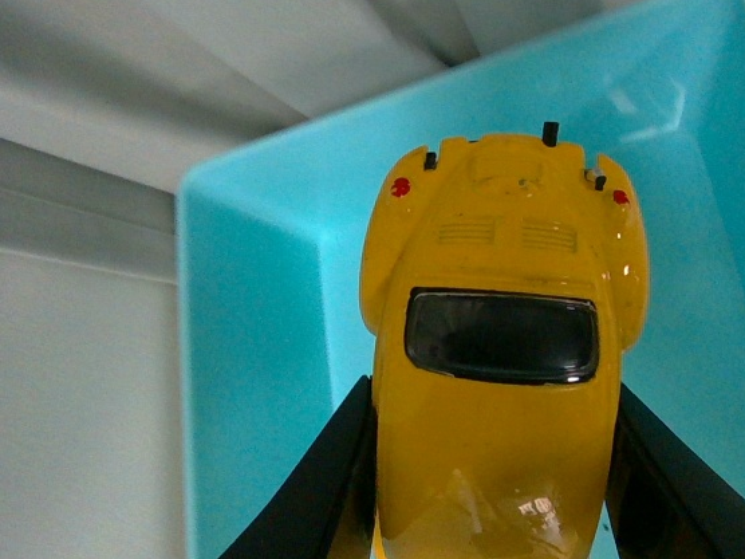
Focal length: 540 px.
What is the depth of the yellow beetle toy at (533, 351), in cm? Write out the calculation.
True size ≈ 3.6 cm
Endpoints: (375, 351), (622, 351)
Apparent size = 622 - 375 = 247 px
Depth = focal length × true size / apparent size = 540 × 3.6 / 247 = 7.9 cm
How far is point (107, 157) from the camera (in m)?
0.296
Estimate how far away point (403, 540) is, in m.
0.077
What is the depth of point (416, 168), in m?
0.087
